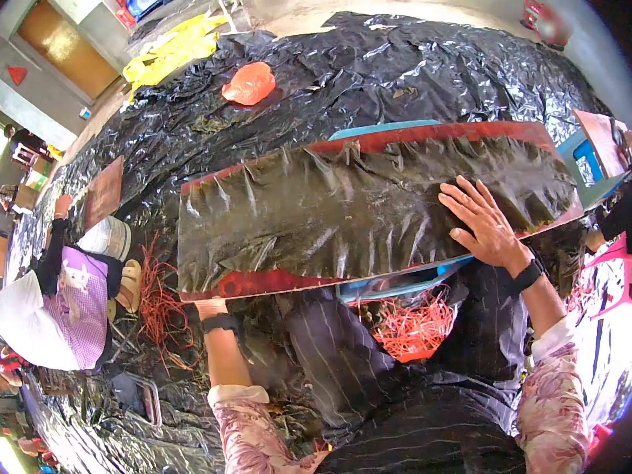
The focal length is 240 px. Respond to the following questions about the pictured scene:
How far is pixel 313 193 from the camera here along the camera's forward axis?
398 millimetres

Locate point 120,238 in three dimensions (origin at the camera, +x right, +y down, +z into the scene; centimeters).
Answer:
(-95.9, 1.2, 91.1)

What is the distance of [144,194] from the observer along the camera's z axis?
3.369ft

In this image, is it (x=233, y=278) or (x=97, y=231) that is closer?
(x=233, y=278)

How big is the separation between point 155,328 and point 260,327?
0.513m

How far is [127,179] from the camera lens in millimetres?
1084

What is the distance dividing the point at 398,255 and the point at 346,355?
0.182 metres

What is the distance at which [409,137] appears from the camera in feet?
1.289

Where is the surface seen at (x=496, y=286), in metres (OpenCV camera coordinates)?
(0.336, 0.090, 0.352)

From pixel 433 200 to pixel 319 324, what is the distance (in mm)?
271

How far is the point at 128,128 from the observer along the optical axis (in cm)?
120.9

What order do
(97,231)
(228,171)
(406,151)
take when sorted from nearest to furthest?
(406,151), (228,171), (97,231)

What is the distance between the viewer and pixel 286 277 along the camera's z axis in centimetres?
37.0

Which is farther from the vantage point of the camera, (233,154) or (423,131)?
(233,154)

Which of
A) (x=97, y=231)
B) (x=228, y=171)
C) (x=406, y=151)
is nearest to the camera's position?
(x=406, y=151)

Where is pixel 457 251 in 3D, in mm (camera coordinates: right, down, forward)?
(223, 22, 335)

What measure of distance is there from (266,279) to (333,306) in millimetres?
127

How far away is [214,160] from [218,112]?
30.9 centimetres

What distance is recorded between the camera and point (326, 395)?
355 mm

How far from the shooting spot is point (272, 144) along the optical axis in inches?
38.77

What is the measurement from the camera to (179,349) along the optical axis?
791 millimetres

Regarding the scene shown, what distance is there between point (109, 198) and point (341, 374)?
899mm
